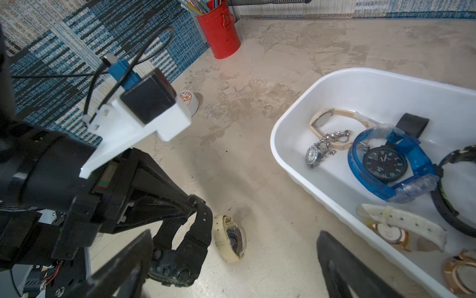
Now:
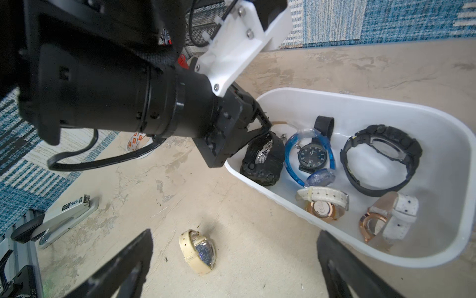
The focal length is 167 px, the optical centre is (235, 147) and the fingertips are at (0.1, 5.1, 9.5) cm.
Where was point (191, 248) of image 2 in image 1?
[223, 235]
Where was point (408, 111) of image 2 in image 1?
out of view
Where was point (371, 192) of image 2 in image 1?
[473, 231]
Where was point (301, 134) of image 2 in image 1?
[372, 134]
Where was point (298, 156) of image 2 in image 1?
[363, 159]
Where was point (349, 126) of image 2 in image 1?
[448, 133]
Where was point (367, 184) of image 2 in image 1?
[468, 219]
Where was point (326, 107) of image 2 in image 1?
[421, 103]
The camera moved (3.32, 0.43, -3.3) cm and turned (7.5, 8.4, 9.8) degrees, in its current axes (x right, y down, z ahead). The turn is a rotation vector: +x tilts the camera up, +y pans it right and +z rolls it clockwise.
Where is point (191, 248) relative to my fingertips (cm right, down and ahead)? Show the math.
In image 1: (223, 235)
Lens distortion: small
Corrected for the turn = (223, 235) rotated by (-7.5, -8.4, -9.8) degrees = (215, 270)
Disparity in x = 215 - 191 = 24 px
Pixels from centre = 215 - 235 = -20 px
Depth = (focal length * move right - pixels from centre * move ahead) / disparity = (167 * 3.32 - (-20) * (-3.3)) / 24 = (554.44 - 66) / 24 = 488.44 / 24 = 20.4 cm
Right of the camera: about -5.3 cm
Down from the camera: about 11.5 cm
From the fingertips = (right, down, depth) - fingertips = (-5.3, 11.5, 20.4) - (0.1, 5.1, 9.5) = (-5.4, 6.4, 10.9) cm
Between the fingers? no
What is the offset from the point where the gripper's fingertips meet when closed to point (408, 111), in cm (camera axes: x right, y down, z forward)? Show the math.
In image 1: out of view, so can't triangulate
Depth by eye: about 19.1 cm
Right of the camera: about 19.9 cm
Down from the camera: about -3.8 cm
From the fingertips = (right, down, depth) - fingertips = (19.9, -3.8, 19.1) - (0.1, 5.1, 9.5) = (19.8, -8.9, 9.6) cm
Between the fingers? no
